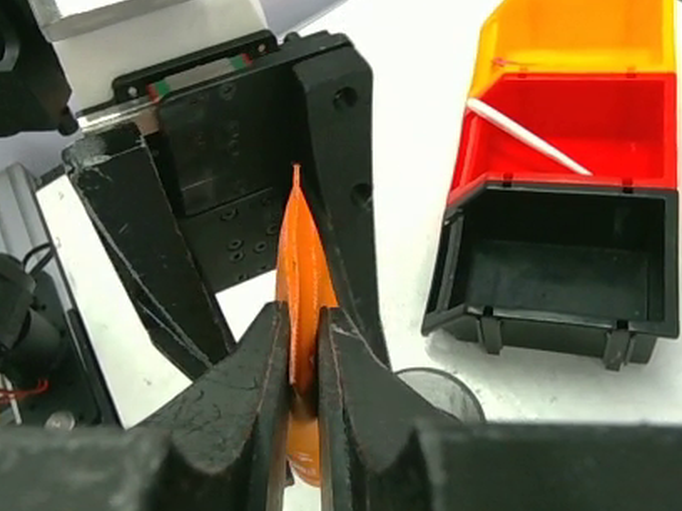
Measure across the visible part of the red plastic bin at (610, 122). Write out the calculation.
True span: about 17.8 cm
Edge pixels: (461, 139), (676, 126)
Span in pixels = sqrt((676 - 461)^2 + (139 - 126)^2) = 215 px
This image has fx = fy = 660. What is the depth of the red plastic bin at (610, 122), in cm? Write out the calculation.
Distance from the camera = focal length * true span / span in pixels = 660 * 17.8 / 215 = 54.6 cm
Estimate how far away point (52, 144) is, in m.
0.839
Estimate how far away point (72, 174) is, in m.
0.170
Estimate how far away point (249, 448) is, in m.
0.071
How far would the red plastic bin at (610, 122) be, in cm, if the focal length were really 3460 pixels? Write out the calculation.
Distance from the camera = focal length * true span / span in pixels = 3460 * 17.8 / 215 = 286.5 cm
